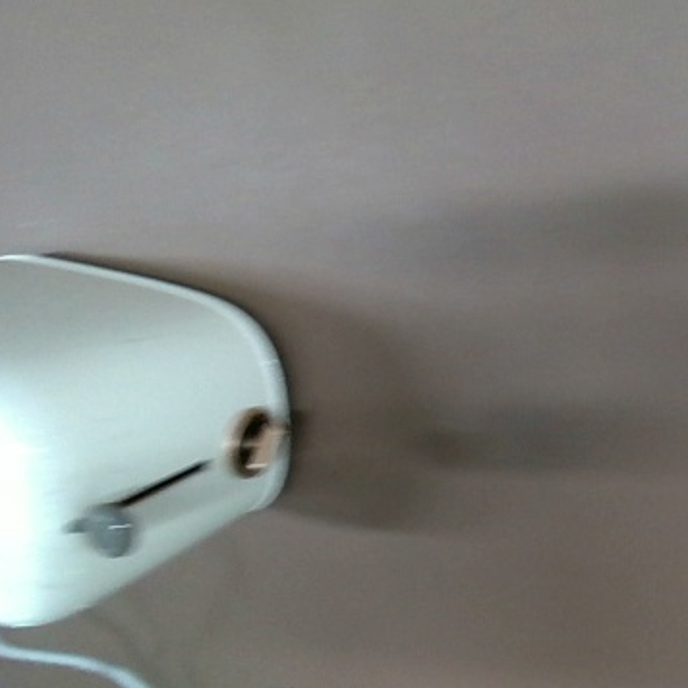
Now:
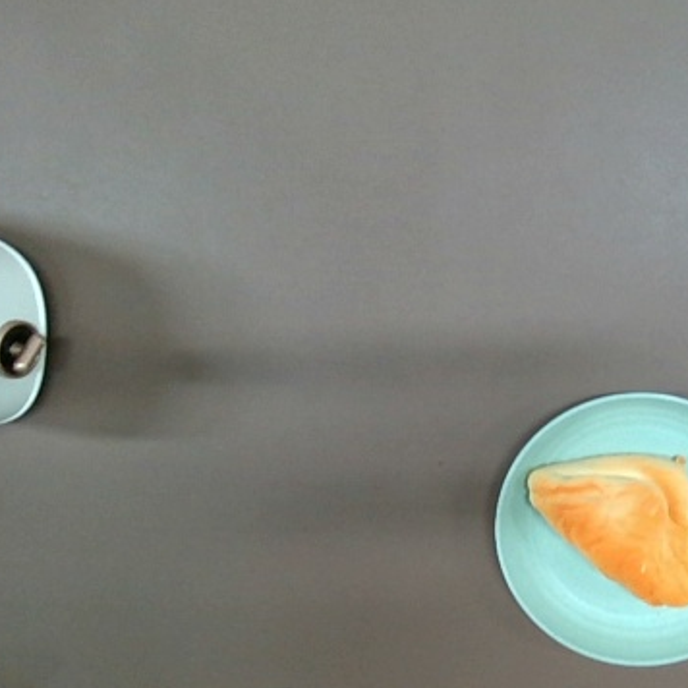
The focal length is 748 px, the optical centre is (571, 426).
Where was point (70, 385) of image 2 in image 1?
[314, 466]
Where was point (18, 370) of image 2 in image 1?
[253, 469]
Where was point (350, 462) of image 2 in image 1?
[653, 579]
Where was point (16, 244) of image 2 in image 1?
[242, 304]
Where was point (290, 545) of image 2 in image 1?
[574, 669]
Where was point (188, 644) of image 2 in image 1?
out of view
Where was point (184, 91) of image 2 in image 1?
[423, 86]
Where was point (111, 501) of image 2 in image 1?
[364, 597]
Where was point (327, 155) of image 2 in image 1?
[623, 161]
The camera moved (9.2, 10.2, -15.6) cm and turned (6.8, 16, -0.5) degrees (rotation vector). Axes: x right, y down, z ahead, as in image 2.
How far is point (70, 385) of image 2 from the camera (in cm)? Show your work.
Same point in image 1: (314, 466)
Lens distortion: small
Corrected for the turn = (314, 466) rotated by (-6.8, -16, 0.5) degrees = (41, 566)
Shift in y = 566 - 385 = 181 px
Pixels from centre = 566 - 426 = 140 px
Depth = (focal length * move down - pixels from centre * move ahead) / shift = (748 * 10.2 - 140 * (-15.6)) / 181 = (7629.6 - (-2184)) / 181 = 9813.6 / 181 = 54.2 cm
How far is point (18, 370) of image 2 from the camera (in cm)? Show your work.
Same point in image 1: (253, 469)
Lens distortion: too large to triangulate
Depth by eye: about 48.7 cm
